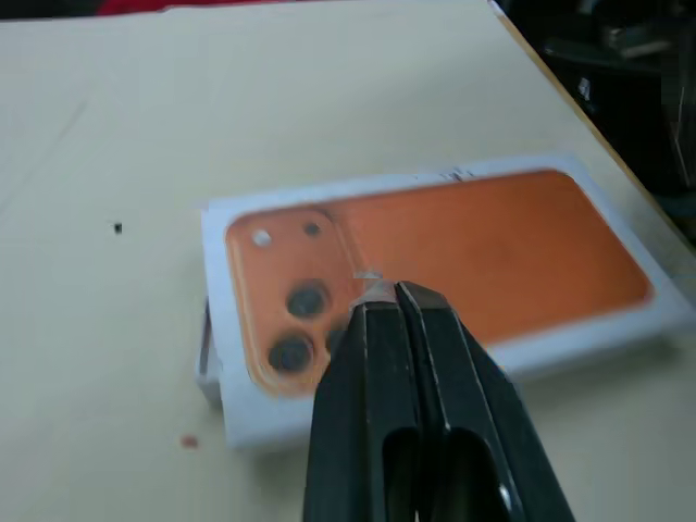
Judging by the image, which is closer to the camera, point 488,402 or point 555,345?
point 488,402

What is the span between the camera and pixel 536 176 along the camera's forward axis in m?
0.21

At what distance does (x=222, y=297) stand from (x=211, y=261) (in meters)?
0.02

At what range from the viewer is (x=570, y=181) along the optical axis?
21.5cm

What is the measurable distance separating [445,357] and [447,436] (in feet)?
0.04

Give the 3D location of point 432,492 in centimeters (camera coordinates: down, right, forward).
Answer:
(3.3, 1.2, 6.2)

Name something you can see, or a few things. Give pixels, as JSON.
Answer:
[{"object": "phone", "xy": [479, 250]}]

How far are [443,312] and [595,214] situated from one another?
0.17 m

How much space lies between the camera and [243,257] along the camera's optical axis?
0.538 ft

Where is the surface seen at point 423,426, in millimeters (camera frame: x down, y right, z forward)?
(23, 11, 60)

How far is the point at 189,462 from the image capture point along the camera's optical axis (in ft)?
0.52

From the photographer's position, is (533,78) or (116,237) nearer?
(116,237)

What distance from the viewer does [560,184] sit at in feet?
0.69

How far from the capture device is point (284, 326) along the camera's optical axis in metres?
0.15

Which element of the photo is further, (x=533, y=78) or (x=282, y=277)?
(x=533, y=78)

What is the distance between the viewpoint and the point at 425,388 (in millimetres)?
64

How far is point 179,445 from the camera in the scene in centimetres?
16.4

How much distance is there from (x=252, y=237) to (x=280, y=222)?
1.3cm
